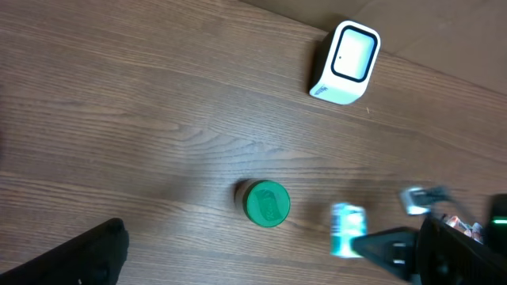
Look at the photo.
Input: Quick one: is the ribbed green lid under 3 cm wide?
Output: no
